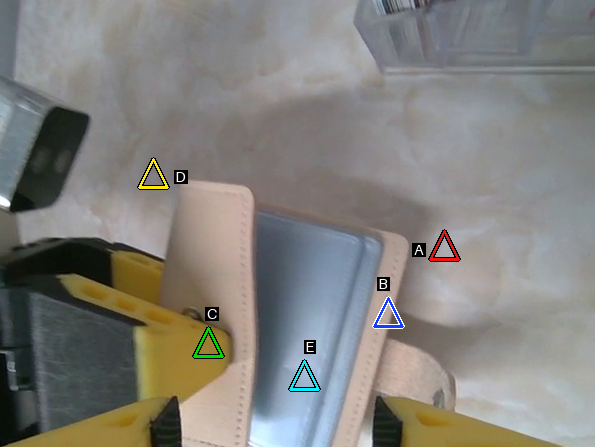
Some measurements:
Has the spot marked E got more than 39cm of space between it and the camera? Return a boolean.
false
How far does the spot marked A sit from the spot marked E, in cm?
7.6
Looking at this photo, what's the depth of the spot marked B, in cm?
15.6
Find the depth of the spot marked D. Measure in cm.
33.6
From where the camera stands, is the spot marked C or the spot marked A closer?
spot marked C
